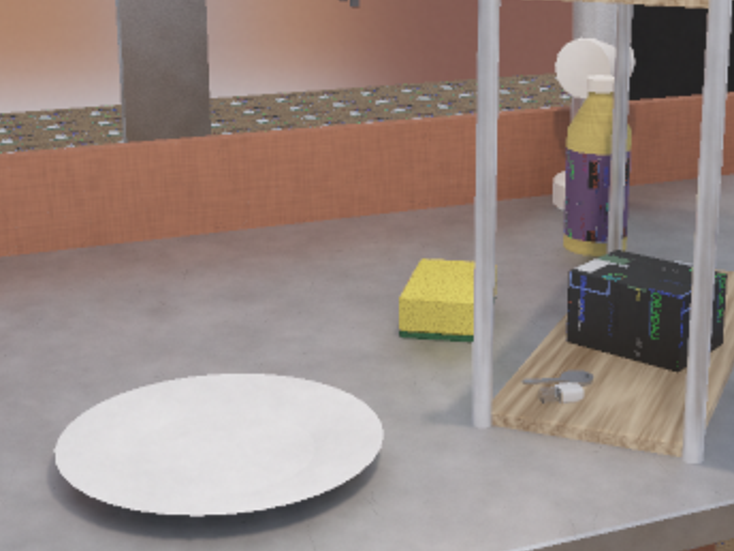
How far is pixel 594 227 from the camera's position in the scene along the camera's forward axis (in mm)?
1384

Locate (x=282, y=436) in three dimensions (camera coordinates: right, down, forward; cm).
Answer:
(-6.0, 11.6, 98.2)

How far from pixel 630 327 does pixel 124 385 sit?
40.9 centimetres

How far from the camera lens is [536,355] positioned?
1108mm

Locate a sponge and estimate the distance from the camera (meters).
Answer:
(438, 302), 1.158 meters

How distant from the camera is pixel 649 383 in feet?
3.447

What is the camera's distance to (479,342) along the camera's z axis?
38.58 inches

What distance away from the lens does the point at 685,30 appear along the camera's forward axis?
8.732 feet

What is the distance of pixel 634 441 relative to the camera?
960 millimetres

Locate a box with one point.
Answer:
(639,308)

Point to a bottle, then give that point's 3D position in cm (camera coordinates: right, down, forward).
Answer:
(592,171), at (23.1, -10.6, 136.6)

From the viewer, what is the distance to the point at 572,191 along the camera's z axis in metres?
1.387

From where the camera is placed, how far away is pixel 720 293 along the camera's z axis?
110.0cm

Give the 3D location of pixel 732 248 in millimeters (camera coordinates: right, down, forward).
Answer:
(390, -28, 1412)
